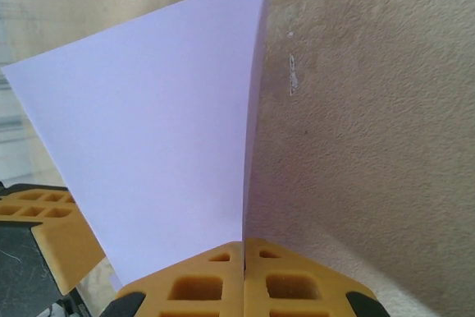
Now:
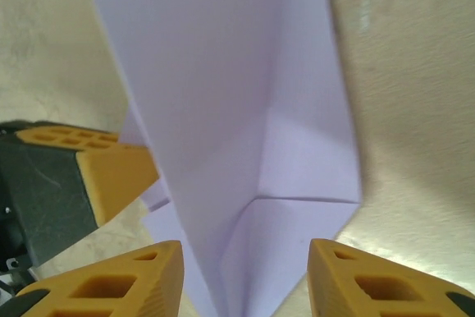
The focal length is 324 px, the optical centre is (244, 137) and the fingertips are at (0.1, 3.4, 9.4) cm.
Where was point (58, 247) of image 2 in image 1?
[27, 316]
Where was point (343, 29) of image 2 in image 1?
[274, 86]
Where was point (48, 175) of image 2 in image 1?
[7, 251]
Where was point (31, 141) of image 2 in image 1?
out of view
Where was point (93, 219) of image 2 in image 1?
[56, 288]
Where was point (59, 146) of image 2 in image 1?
[17, 220]
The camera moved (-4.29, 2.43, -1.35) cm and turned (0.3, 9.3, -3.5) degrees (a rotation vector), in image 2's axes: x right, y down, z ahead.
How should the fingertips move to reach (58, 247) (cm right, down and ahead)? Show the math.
Same point in image 1: (27, 316)
Lens distortion: small
Corrected for the turn = (27, 316) rotated by (-0.3, -9.3, 3.5) degrees = (-73, 327)
Parallax in x = -73 - 58 = -131 px
Pixels from centre = -73 - 244 = -317 px
Depth = (focal length * move right - pixels from centre * move ahead) / parallax = (324 * (-4.29) - (-317) * (-1.35)) / (-131) = (-1389.96 - 427.95) / (-131) = -1817.91 / (-131) = 13.9 cm
Right of the camera = (x - centre x) * depth / focal length = (58 - 244) * 13.9 / 324 = -8.0 cm
Down from the camera = (y - centre y) * depth / focal length = (247 - 137) * 13.9 / 324 = 4.7 cm
Offset = (right, down, depth) - fingertips = (-8.0, 4.7, 13.9) - (0.1, 3.4, 9.4) = (-8.1, 1.3, 4.5) cm
Between the fingers? no
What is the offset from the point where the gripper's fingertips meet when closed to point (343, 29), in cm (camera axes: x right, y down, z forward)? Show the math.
Same point in image 1: (274, 86)
Lens distortion: small
Corrected for the turn = (274, 86) rotated by (-0.3, -9.3, 3.5) degrees = (224, 88)
Parallax in x = 224 - 343 = -119 px
Pixels from centre = 224 - 244 = -20 px
Depth = (focal length * move right - pixels from centre * move ahead) / parallax = (324 * (-4.29) - (-20) * (-1.35)) / (-119) = (-1389.96 - 27) / (-119) = -1416.96 / (-119) = 11.9 cm
Right of the camera = (x - centre x) * depth / focal length = (343 - 244) * 11.9 / 324 = 3.6 cm
Down from the camera = (y - centre y) * depth / focal length = (29 - 137) * 11.9 / 324 = -4.0 cm
Offset = (right, down, depth) - fingertips = (3.6, -4.0, 11.9) - (0.1, 3.4, 9.4) = (3.5, -7.4, 2.5) cm
Between the fingers? no
